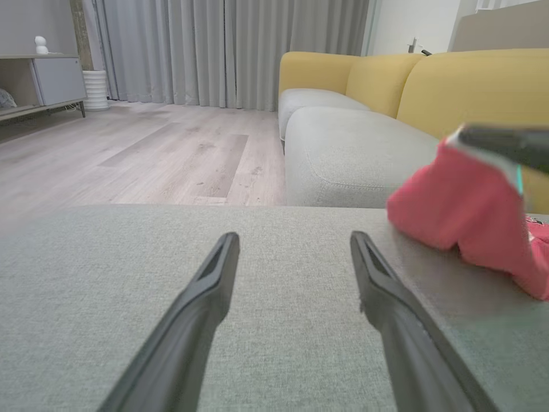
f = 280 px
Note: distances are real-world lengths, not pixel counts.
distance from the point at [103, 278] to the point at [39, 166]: 1616 millimeters
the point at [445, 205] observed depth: 243 millimeters
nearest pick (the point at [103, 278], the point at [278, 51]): the point at [103, 278]
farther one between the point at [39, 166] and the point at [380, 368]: the point at [39, 166]
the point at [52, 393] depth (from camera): 159 millimeters
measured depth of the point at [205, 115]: 2933 millimeters
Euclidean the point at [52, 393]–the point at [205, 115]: 3012 millimeters
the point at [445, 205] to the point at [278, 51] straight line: 3509 millimeters
